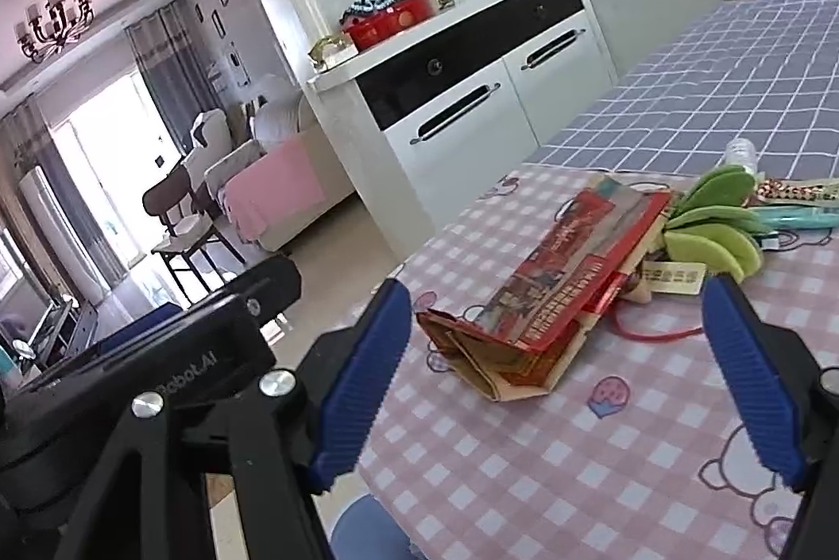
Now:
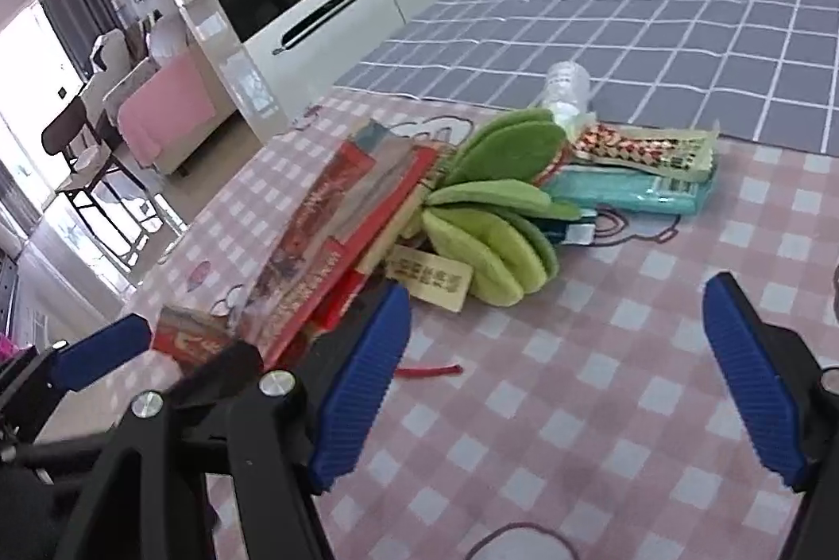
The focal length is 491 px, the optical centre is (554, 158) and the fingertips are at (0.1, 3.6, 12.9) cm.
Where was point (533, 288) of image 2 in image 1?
[750, 272]
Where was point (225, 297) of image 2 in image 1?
[463, 314]
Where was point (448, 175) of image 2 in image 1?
[680, 209]
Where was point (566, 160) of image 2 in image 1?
[751, 202]
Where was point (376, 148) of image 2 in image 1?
[613, 196]
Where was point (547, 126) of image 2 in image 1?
[743, 175]
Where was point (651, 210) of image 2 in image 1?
[814, 226]
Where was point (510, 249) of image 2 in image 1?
[738, 247]
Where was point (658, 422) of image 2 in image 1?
out of view
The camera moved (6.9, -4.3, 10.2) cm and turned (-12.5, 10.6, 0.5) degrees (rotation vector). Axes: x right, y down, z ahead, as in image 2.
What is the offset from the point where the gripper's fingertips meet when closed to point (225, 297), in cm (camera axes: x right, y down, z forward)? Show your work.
Same point in image 1: (463, 314)
Lens distortion: too large to triangulate
Depth by eye ≈ 23.6 cm
Right of the camera ≈ -19.7 cm
Down from the camera ≈ 8.3 cm
Offset = (right, down, depth) - fingertips = (-19.7, 8.3, 23.6) - (0.1, 3.6, 12.9) = (-19.8, 4.7, 10.7) cm
Would the fingertips close on that exact spot? no
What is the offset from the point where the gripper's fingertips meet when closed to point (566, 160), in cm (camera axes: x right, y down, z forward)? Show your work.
Same point in image 1: (751, 202)
Lens distortion: too large to triangulate
Depth by eye ≈ 23.2 cm
Right of the camera = (x - centre x) · depth / focal length = (566 - 554) · 23.2 / 491 = 0.6 cm
Down from the camera = (y - centre y) · depth / focal length = (160 - 158) · 23.2 / 491 = 0.1 cm
Offset = (right, down, depth) - fingertips = (0.6, 0.1, 23.2) - (0.1, 3.6, 12.9) = (0.5, -3.5, 10.3) cm
Would the fingertips close on that exact spot? no
